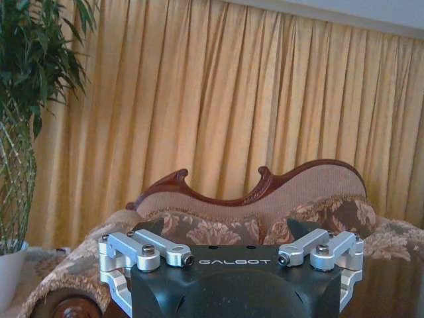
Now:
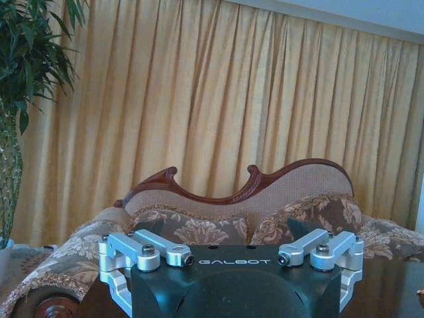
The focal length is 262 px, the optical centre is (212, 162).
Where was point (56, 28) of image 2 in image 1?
[68, 34]
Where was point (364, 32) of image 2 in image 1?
[373, 31]
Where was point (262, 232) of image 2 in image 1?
[274, 233]
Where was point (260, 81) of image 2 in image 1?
[269, 82]
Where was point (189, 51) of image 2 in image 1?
[198, 53]
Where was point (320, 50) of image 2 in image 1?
[329, 49]
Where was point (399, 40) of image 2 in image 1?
[410, 38]
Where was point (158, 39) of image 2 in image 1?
[167, 42]
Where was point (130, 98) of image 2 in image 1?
[140, 101]
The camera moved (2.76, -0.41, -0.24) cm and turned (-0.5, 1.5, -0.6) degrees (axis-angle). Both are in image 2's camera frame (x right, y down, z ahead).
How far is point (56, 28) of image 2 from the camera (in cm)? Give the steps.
Same point in image 1: (68, 34)
Lens distortion: small
Corrected for the turn = (68, 34) rotated by (0.5, -1.5, 0.6) degrees = (60, 28)
Disparity in x = 60 − 56 = 4 px, too small to triangulate
Estimated depth ≈ 202.0 cm
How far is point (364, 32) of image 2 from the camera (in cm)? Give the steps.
Same point in image 1: (373, 31)
Lens distortion: small
Corrected for the turn = (373, 31) rotated by (0.5, -1.5, 0.6) degrees = (366, 32)
Disparity in x = 366 − 364 = 2 px, too small to triangulate
Estimated depth ≈ 250.7 cm
